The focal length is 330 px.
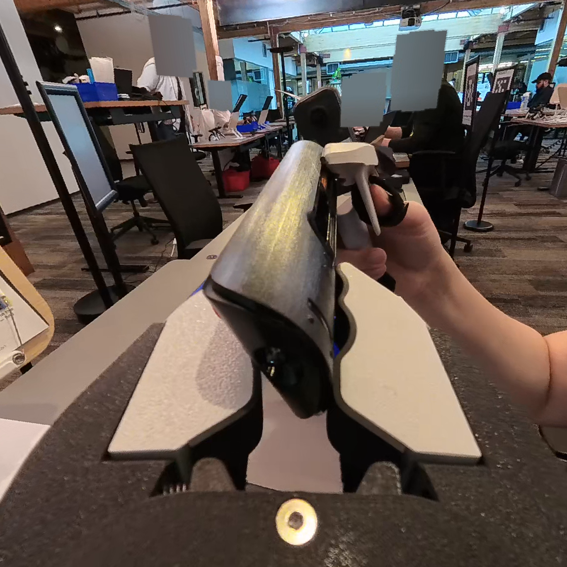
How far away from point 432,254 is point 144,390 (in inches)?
10.74

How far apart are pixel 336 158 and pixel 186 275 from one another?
74.9 centimetres

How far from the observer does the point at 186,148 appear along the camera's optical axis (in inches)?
65.60

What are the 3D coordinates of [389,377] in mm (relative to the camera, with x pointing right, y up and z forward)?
(25, -22, 77)

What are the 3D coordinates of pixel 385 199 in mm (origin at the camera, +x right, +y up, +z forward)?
(77, 63, 243)

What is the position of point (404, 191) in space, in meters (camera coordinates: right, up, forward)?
(0.588, 0.442, 1.570)

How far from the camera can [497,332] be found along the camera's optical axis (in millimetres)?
324

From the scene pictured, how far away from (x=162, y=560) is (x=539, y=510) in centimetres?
5.9

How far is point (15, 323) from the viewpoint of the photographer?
0.385 m

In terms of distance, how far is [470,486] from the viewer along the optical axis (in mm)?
56

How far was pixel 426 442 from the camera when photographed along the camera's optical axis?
2.48 inches

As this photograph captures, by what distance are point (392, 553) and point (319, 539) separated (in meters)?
0.010

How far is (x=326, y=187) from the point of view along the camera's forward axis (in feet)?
0.554

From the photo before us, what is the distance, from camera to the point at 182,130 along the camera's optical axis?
3.675 metres

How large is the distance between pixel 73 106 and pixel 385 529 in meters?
1.187

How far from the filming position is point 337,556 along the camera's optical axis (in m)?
0.045

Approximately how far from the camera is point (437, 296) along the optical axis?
0.307m

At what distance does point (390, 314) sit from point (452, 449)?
4.3 cm
